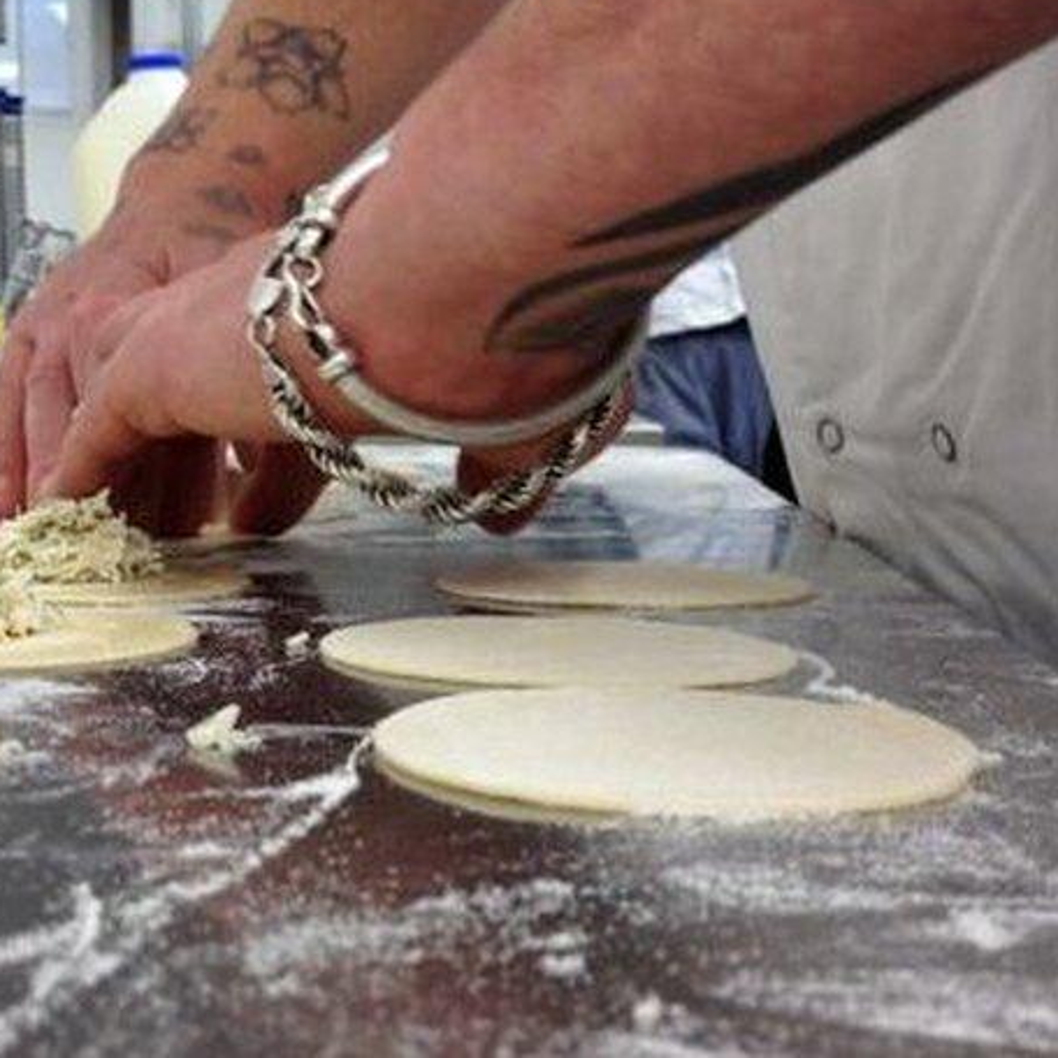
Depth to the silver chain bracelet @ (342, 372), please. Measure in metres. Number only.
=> 0.702
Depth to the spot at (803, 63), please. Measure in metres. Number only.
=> 0.575
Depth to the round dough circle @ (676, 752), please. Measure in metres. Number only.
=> 0.604
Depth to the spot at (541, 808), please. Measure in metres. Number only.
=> 0.576
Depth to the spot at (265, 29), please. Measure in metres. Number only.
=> 0.987
